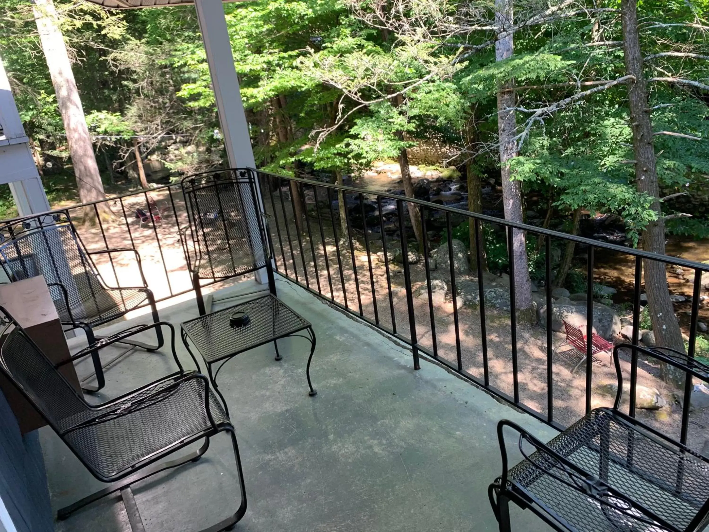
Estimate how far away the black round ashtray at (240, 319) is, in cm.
257.8
